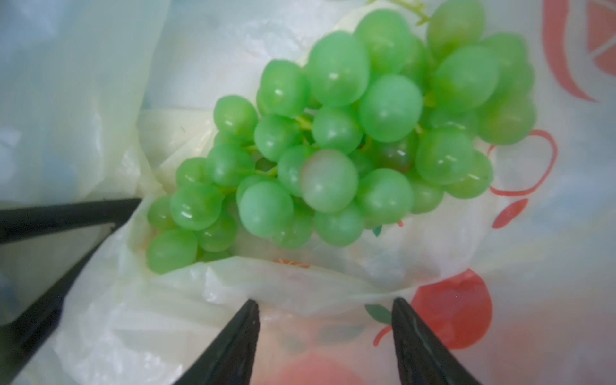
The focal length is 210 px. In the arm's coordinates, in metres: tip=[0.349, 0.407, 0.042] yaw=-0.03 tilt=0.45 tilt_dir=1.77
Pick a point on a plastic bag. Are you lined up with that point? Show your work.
Plastic bag: at (512, 254)
Where the gripper would land: (325, 285)
Error right in the picture ~ 0.094 m
Error up in the picture ~ 0.020 m
Picture right, in the arm's axes = (cos(yaw), sin(yaw)) = (cos(-0.03), sin(-0.03)) = (1.000, -0.030)
Picture up, in the arm's axes = (-sin(yaw), cos(yaw)) = (0.030, 1.000)
Move = error right * picture right + error up * picture up = 0.094 * (1.000, -0.030) + 0.020 * (0.030, 1.000) = (0.095, 0.017) m
Goal = tip + move = (0.349, 0.407) + (0.095, 0.017) = (0.444, 0.424) m
Length of the move = sqrt(0.095**2 + 0.017**2) = 0.097 m
Lined up (within 0.02 m)? 0.097 >= 0.02, so no
